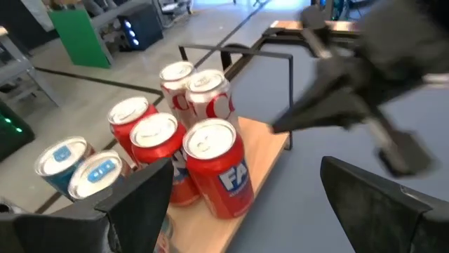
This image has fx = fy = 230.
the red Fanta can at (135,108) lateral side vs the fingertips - left
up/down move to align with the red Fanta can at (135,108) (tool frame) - 2.3 cm down
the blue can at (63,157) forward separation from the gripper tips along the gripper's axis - 11.4 cm
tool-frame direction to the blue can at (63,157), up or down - down
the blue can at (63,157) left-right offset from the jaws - 18.1 cm left
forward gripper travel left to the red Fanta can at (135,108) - 20.2 cm
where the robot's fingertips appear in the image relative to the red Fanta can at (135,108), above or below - below
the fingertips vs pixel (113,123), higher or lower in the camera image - lower
